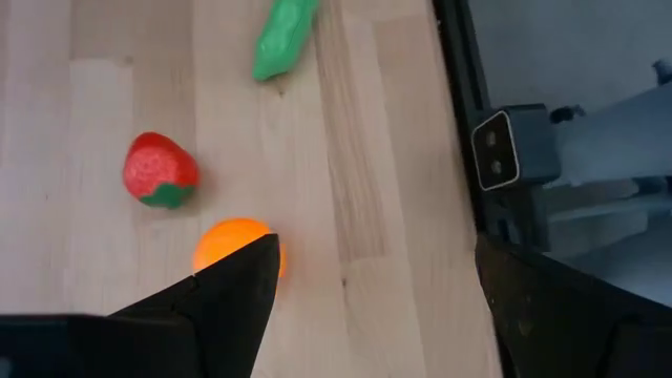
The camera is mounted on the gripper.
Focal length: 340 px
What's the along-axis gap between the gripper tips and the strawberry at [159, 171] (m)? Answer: About 0.096 m.
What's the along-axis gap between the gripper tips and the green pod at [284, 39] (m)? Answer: About 0.161 m.
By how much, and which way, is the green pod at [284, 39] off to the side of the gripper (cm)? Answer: Left: 4.9 cm.
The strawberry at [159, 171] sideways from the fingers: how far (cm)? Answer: Left: 11.7 cm.
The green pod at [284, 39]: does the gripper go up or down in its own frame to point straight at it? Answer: Up.
